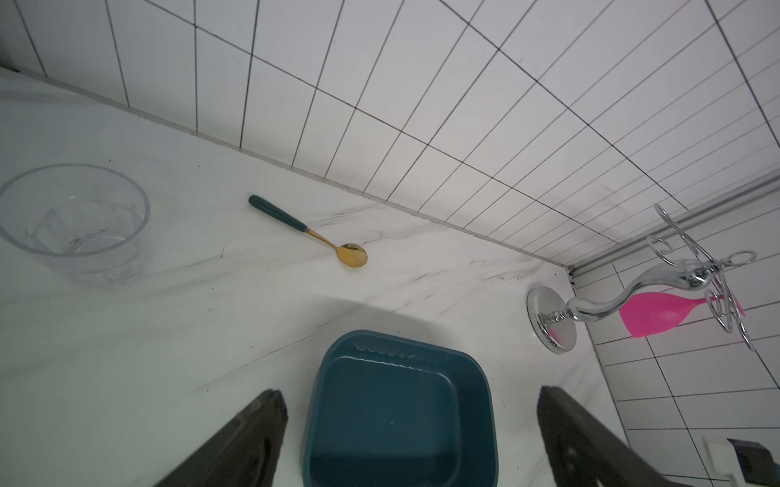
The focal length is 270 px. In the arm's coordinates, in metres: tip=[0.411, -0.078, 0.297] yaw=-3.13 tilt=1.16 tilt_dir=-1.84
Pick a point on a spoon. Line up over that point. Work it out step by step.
Spoon: pixel (350, 252)
Spot straight below the gripper: (261, 434)
Error right in the image ≈ 0.070 m
Error up in the image ≈ 0.229 m
Image right, in the arm's axes = (cos(yaw), sin(yaw)) = (cos(-3.13), sin(-3.13)) = (-1.000, -0.012)
Image up, in the arm's axes = (-sin(yaw), cos(yaw)) = (0.012, -1.000)
Move = error right × image right + error up × image up = 0.070 × (-1.000, -0.012) + 0.229 × (0.012, -1.000) = (-0.067, -0.230) m
Goal = tip + move = (0.411, -0.078) + (-0.067, -0.230) = (0.344, -0.308) m
Length of the move = √((-0.067)² + (-0.230)²) = 0.240 m
Lined up already (within 0.02 m)? 0.240 ≥ 0.02, so no
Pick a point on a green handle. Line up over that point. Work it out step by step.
Green handle: pixel (256, 200)
Spot straight below the gripper: (261, 434)
Error right in the image ≈ -0.081 m
Error up in the image ≈ 0.261 m
Image right, in the arm's axes = (cos(yaw), sin(yaw)) = (cos(-3.13), sin(-3.13)) = (-1.000, -0.012)
Image up, in the arm's axes = (-sin(yaw), cos(yaw)) = (0.012, -1.000)
Move = error right × image right + error up × image up = -0.081 × (-1.000, -0.012) + 0.261 × (0.012, -1.000) = (0.084, -0.260) m
Goal = tip + move = (0.411, -0.078) + (0.084, -0.260) = (0.495, -0.338) m
Length of the move = √(0.084² + (-0.260)²) = 0.273 m
Lined up already (within 0.02 m)? 0.273 ≥ 0.02, so no
